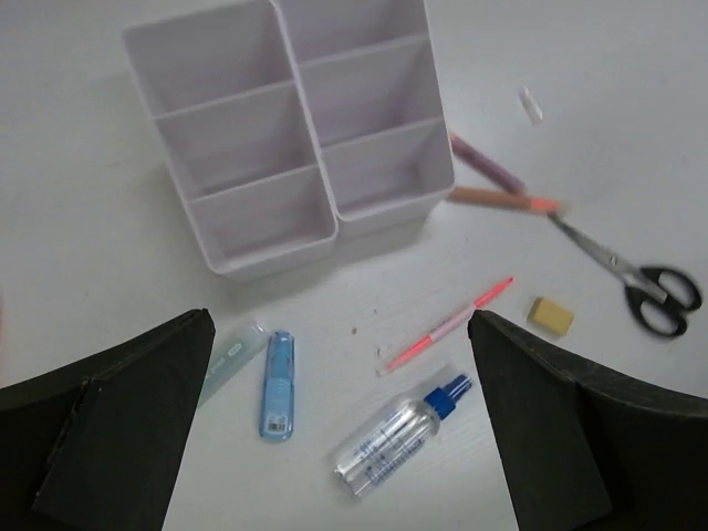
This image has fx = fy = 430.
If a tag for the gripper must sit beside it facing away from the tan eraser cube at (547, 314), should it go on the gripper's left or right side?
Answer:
Left
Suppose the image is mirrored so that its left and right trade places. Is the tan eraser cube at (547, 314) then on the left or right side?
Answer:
Left
